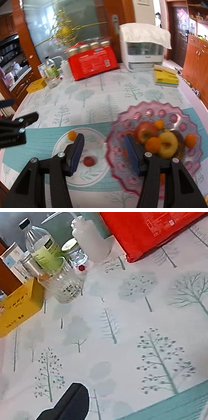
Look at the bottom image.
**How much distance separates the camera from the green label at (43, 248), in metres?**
The distance from the camera to the green label at (43, 248) is 0.580m.

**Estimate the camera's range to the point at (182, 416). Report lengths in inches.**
The z-distance from the camera to the point at (182, 416) is 10.9in.

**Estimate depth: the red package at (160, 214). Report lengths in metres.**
The distance between the lens and the red package at (160, 214) is 0.463m.

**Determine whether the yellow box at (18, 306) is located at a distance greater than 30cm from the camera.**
Yep

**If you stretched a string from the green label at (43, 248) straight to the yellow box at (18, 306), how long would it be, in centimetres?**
The distance separating the green label at (43, 248) and the yellow box at (18, 306) is roughly 16.7cm.

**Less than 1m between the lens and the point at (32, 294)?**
Yep

